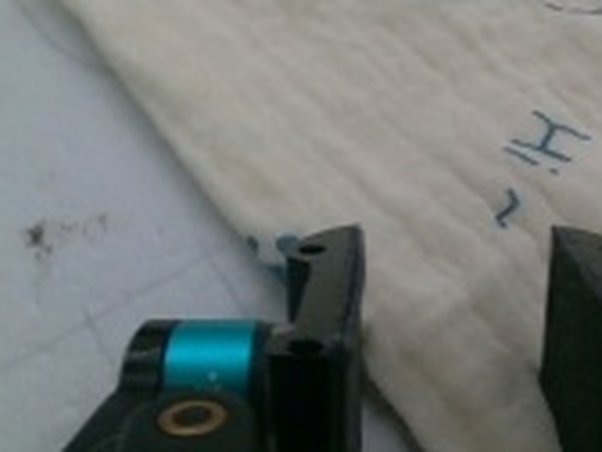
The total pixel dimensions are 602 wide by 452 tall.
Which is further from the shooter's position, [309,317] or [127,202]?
[127,202]

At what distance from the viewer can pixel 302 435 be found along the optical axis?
7.1cm

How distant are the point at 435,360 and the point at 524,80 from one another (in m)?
0.058

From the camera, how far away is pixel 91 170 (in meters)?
0.134

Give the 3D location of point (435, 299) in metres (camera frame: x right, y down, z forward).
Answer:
(0.021, 0.011, 0.117)

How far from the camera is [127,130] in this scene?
0.452 ft

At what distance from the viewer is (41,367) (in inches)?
4.54

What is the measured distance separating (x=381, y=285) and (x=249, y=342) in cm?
4.2

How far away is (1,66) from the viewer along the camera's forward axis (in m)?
0.147

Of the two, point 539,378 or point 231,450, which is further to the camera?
point 539,378

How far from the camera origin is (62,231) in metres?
0.127

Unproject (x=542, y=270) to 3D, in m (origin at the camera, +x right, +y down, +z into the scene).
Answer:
(0.038, 0.007, 0.118)

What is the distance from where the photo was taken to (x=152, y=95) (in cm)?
14.2

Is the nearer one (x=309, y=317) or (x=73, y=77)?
(x=309, y=317)

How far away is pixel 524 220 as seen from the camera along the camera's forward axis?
0.404ft

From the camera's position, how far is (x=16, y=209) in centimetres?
13.0

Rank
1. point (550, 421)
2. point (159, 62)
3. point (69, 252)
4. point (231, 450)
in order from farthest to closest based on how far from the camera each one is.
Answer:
point (159, 62), point (69, 252), point (550, 421), point (231, 450)

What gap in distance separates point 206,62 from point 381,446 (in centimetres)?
7.7

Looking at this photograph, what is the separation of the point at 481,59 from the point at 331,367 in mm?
90

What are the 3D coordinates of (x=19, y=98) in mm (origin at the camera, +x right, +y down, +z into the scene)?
(-49, -22, 143)

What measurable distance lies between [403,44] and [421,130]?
0.067ft

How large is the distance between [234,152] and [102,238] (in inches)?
1.02

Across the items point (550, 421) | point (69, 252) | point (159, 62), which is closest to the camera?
point (550, 421)
